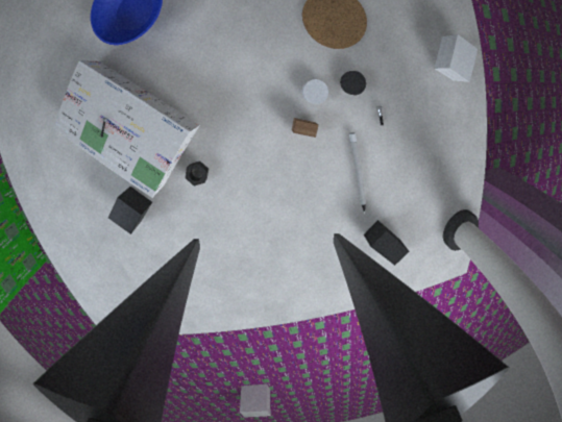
The distance from the camera to the box near (128, 127) is 11.9 inches.
In this image, the depth of the nut near (193, 177) is roughly 15.4 inches.
The vector from the spot at (16, 288) to the nut near (193, 177) has a length of 79.8 inches.
The distance between the lens and the bolt near (381, 115) is 14.3 inches.
As for the spot at (489, 120) and the coaster near (334, 18), the farther away is the spot at (489, 120).
The spot at (70, 217) sits 16.3 inches from the camera.
The 3D distance between the cap near (315, 91) and the block near (304, 127) comes to 2.1 inches.
